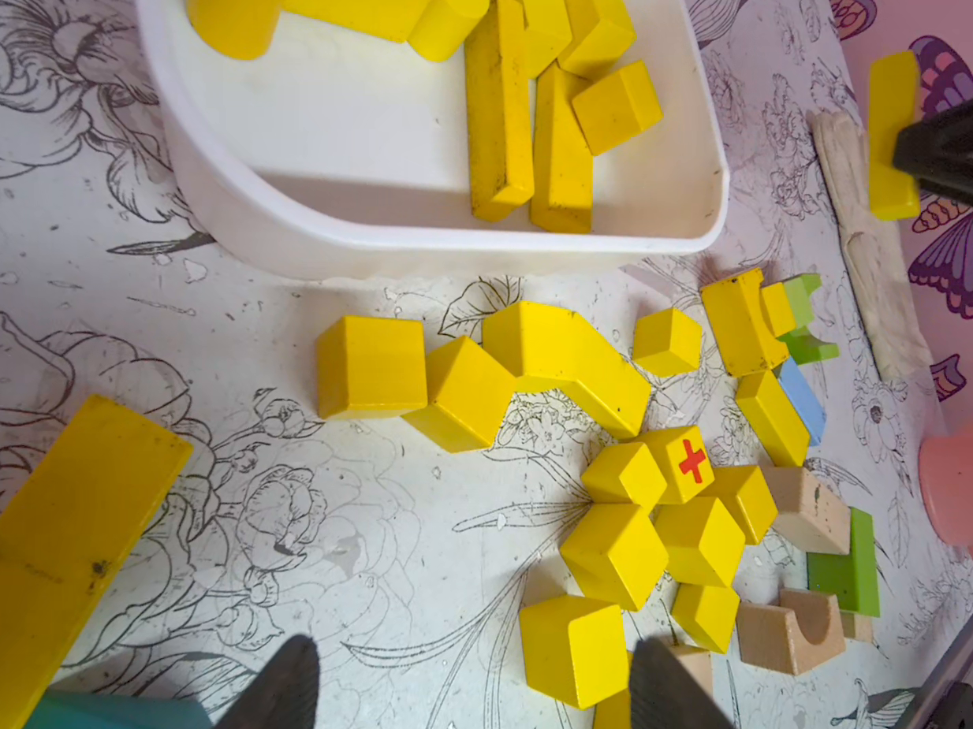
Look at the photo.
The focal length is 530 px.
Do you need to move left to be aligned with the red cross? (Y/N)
N

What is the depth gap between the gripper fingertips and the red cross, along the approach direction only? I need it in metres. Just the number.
0.154

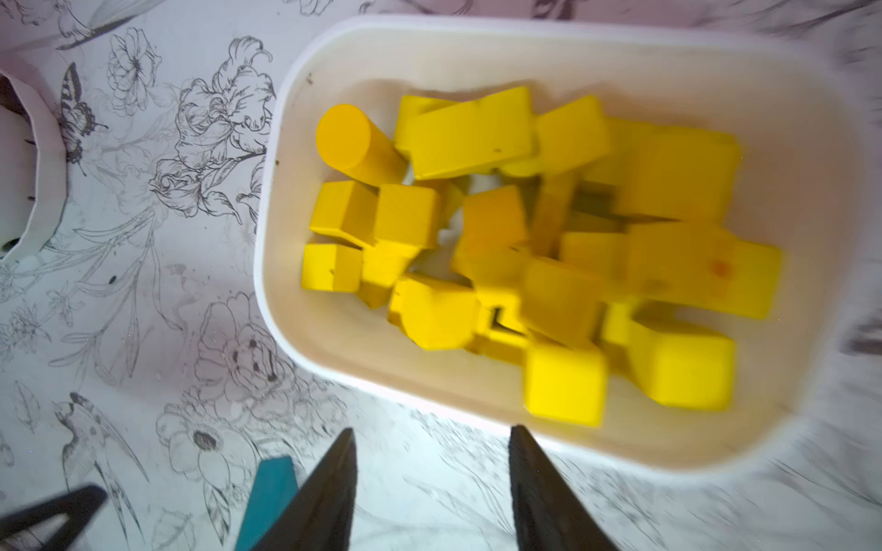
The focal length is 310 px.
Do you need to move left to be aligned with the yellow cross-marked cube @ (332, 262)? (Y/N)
Y

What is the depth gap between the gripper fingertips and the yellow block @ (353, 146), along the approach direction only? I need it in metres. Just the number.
0.097

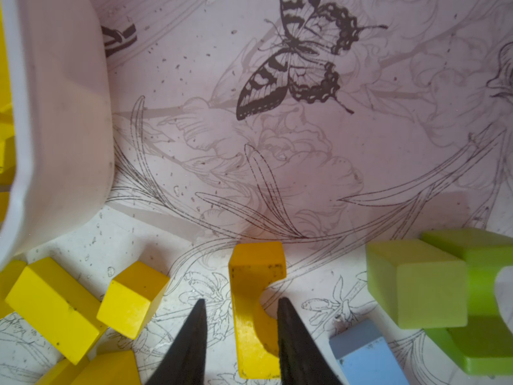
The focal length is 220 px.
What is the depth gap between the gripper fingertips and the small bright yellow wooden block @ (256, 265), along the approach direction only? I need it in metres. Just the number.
0.017

